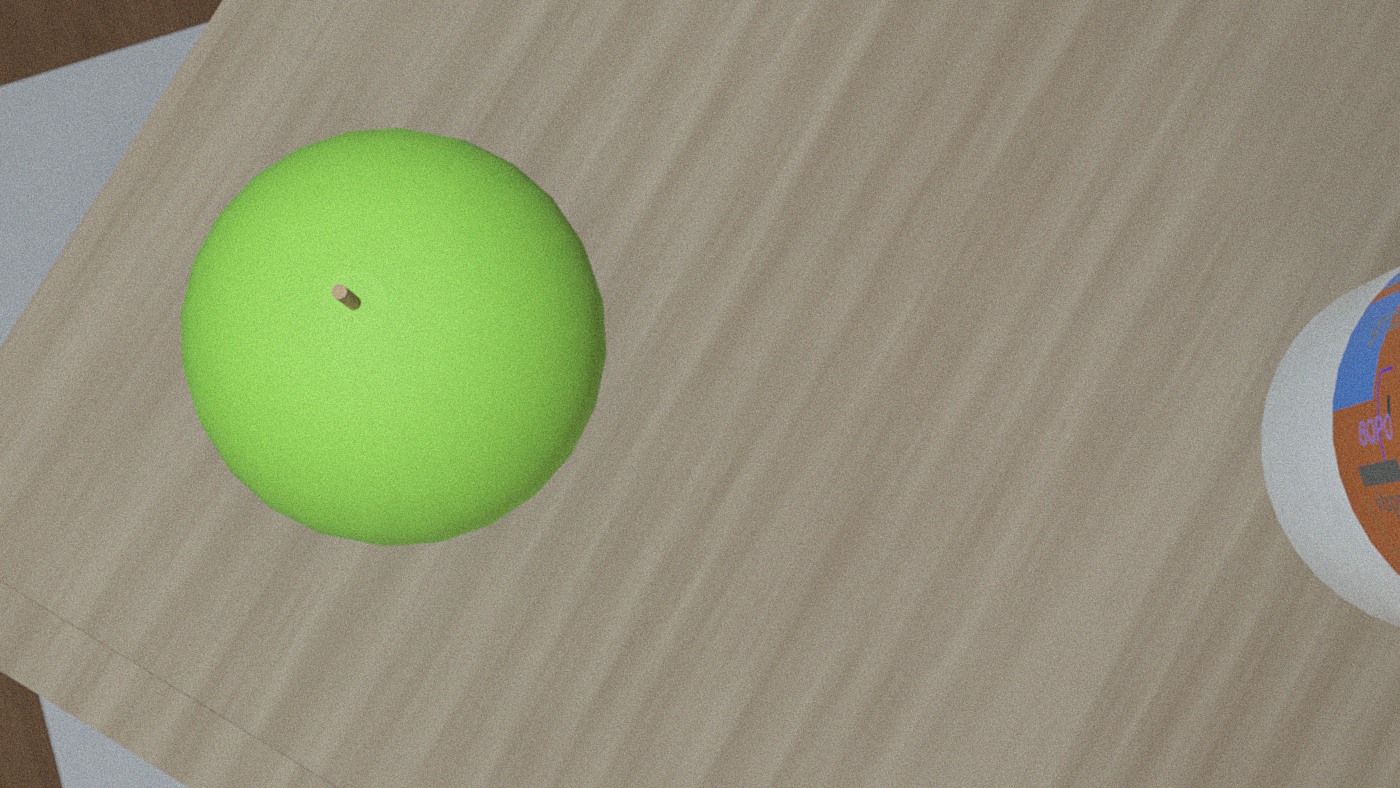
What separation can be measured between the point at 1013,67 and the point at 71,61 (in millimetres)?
1341

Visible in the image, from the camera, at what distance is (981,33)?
34.5 cm

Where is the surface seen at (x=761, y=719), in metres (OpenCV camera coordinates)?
(0.013, 0.066, 0.328)

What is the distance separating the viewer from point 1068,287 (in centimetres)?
33.8

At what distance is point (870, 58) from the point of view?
1.133ft

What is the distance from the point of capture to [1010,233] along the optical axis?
0.34 m

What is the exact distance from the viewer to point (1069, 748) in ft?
1.07

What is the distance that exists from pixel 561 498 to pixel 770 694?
0.193 feet

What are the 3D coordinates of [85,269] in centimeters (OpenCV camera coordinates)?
(-13.1, -2.7, 34.3)

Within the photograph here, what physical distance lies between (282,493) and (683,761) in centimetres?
10.1

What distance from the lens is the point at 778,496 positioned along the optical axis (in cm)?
33.4

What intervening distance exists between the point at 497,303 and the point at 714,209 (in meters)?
0.08

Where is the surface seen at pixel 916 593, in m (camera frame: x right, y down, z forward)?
(0.045, 0.041, 0.331)

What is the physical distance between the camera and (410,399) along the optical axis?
26.8 centimetres

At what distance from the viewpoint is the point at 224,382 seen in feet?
0.90

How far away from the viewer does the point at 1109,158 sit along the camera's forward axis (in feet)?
1.12

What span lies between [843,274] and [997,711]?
0.314 ft

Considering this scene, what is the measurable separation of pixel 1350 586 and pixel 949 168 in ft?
0.38
